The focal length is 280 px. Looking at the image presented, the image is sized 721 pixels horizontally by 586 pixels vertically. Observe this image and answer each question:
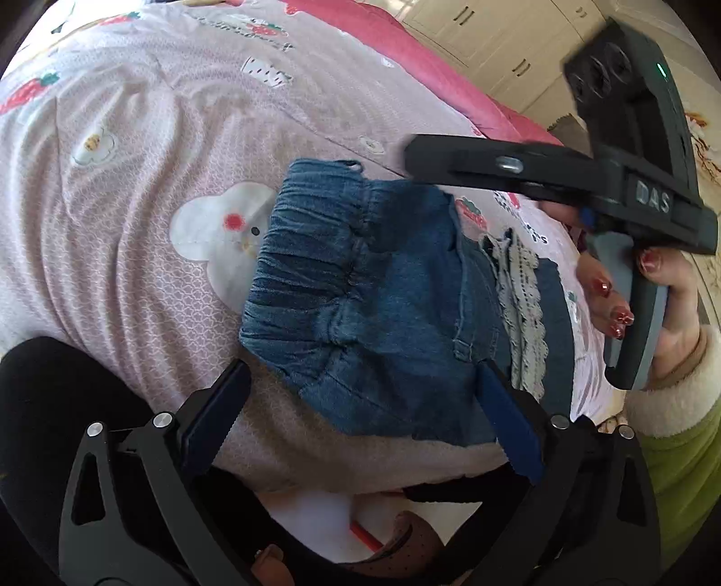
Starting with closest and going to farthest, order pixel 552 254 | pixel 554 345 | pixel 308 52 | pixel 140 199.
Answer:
pixel 140 199, pixel 554 345, pixel 308 52, pixel 552 254

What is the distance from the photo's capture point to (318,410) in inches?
3.70

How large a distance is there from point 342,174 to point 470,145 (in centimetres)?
5.5

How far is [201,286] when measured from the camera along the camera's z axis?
0.365ft

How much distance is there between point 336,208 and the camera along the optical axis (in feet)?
0.349

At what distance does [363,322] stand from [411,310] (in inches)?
0.82

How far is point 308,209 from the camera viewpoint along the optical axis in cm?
10.3

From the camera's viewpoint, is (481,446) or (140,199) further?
(481,446)

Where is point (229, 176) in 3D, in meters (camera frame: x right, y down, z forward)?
(-0.076, -0.064, 0.139)

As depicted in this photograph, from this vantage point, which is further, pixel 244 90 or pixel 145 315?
pixel 244 90

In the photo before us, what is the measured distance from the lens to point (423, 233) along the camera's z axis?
12.4 cm

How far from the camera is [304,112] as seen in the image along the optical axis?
8.92 inches

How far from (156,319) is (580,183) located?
0.168 metres

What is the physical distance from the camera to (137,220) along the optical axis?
101 millimetres

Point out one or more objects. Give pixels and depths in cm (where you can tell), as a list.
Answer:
- green sleeve [685,450]
- darker pink blanket [405,59]: 55.1 cm
- pink strawberry quilt [157,157]: 11.6 cm
- pants [383,315]: 10.3 cm

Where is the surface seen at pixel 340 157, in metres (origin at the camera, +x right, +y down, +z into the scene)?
(-0.017, -0.110, 0.217)

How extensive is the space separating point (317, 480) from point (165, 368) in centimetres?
10.6

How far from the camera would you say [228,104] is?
171 millimetres
